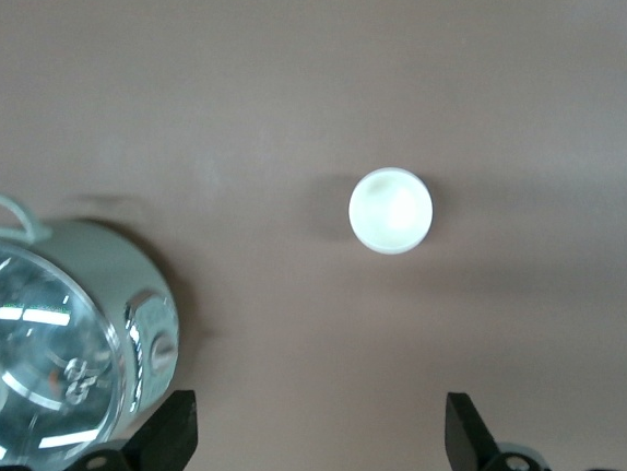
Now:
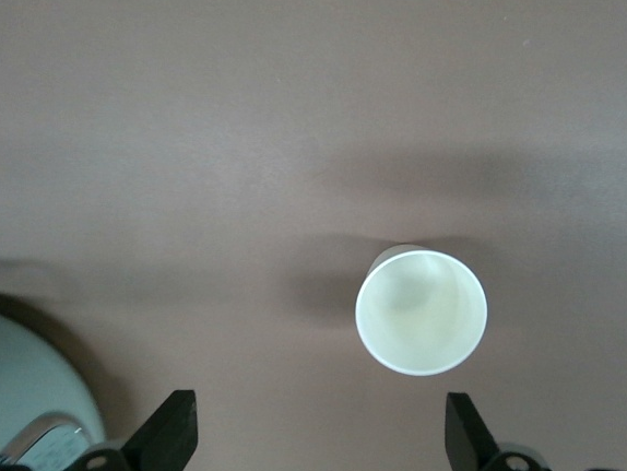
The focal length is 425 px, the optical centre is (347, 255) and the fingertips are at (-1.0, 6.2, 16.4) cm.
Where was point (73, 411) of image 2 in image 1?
[161, 293]
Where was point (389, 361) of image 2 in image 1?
[375, 240]
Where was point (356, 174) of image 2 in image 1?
[352, 133]
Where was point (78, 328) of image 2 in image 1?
[159, 244]
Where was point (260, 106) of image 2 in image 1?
[286, 87]
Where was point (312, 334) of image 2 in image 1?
[324, 245]
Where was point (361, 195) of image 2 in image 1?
[355, 147]
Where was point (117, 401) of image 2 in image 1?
[187, 299]
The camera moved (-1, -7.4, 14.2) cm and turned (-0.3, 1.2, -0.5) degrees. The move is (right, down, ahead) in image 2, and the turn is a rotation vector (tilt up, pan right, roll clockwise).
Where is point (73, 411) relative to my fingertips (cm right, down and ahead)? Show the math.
Match in image 1: (161, 293)
Lens distortion: small
With the camera's turn undone = (161, 293) rotated by (0.3, -1.2, 0.5) degrees = (150, 289)
Parallax in y = 289 - 411 = -122 px
Pixels from centre = 289 - 255 = 34 px
Depth = (focal length * move down - pixels from centre * move ahead) / parallax = (425 * (-7.4) - 34 * 14.2) / (-122) = (-3145 - 482.8) / (-122) = -3627.8 / (-122) = 29.7 cm
Right of the camera ~ -19.4 cm
Down from the camera ~ 11.1 cm
From the fingertips = (right, down, depth) - fingertips = (-19.4, 11.1, 29.7) - (-1.0, 6.2, 16.4) = (-18.4, 4.9, 13.3) cm
Between the fingers? no
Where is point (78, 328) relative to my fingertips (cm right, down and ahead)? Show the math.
Match in image 1: (159, 244)
Lens distortion: small
With the camera's turn undone = (159, 244) rotated by (0.3, -1.2, 0.5) degrees = (148, 240)
Parallax in y = 240 - 328 = -88 px
Pixels from centre = 240 - 255 = -15 px
Depth = (focal length * move down - pixels from centre * move ahead) / parallax = (425 * (-7.4) - (-15) * 14.2) / (-88) = (-3145 - (-213)) / (-88) = -2932 / (-88) = 33.3 cm
Right of the camera ~ -21.4 cm
Down from the camera ~ 5.8 cm
From the fingertips = (right, down, depth) - fingertips = (-21.4, 5.8, 33.3) - (-1.0, 6.2, 16.4) = (-20.4, -0.4, 16.9) cm
Between the fingers? no
